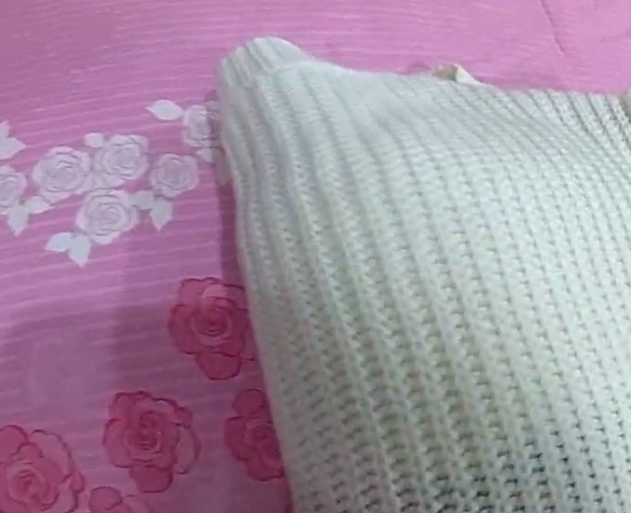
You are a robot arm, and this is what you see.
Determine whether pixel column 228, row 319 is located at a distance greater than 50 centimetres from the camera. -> Nope.
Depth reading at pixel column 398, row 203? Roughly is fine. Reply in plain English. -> I'd estimate 16 centimetres.
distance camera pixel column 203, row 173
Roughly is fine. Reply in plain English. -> The camera is 23 centimetres from pixel column 203, row 173.
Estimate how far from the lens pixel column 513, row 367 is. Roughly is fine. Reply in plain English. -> 14 centimetres.
